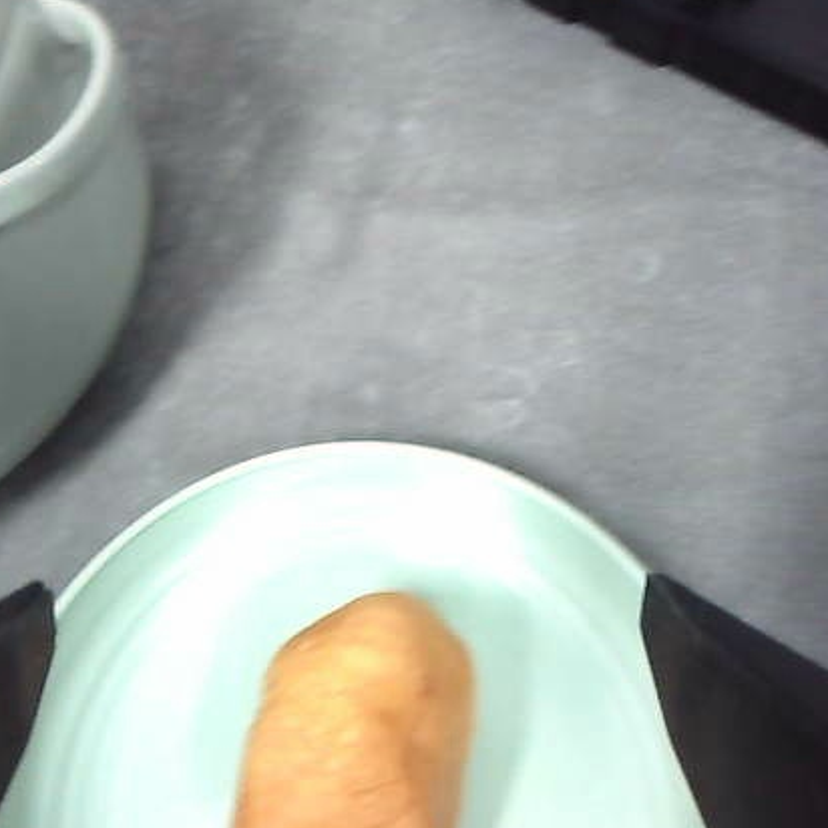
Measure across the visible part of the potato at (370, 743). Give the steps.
Physical span ≈ 5.3 cm
Opposite edges: (253, 723), (467, 760)
Apparent span = sqrt((467 - 253)^2 + (760 - 723)^2) = 217 px
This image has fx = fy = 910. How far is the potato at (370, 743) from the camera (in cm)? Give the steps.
Distance = focal length * physical span / apparent span = 910 * 5.3 / 217 = 22.2 cm
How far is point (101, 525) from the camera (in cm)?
30.5
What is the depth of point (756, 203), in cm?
32.1
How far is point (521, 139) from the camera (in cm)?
35.1
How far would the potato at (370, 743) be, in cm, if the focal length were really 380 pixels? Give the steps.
Distance = focal length * physical span / apparent span = 380 * 5.3 / 217 = 9.3 cm
